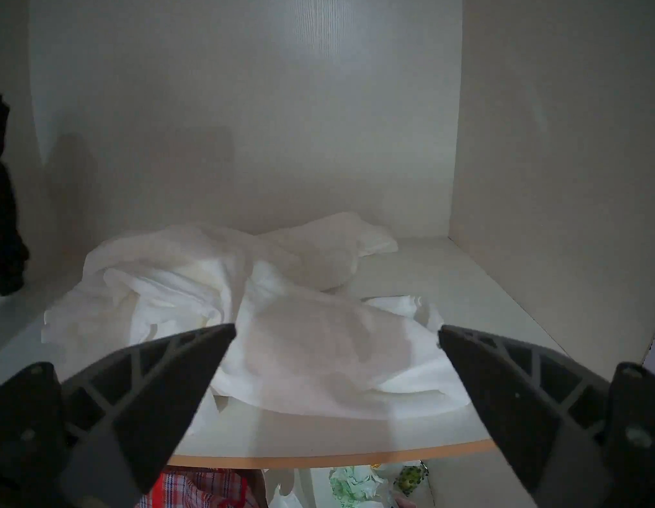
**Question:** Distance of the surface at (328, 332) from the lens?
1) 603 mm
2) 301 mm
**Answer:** 2

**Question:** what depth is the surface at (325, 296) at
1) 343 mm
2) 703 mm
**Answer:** 1

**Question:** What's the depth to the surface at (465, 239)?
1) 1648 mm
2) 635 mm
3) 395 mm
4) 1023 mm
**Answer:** 2

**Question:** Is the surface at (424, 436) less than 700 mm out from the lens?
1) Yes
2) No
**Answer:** 1

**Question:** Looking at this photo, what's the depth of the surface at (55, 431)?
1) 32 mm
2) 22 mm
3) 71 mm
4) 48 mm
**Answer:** 4

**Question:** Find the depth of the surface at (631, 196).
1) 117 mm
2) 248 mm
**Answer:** 2

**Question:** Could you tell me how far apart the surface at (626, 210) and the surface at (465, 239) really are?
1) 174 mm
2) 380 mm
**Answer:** 2

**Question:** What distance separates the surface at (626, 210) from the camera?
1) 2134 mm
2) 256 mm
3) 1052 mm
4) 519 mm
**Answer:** 2

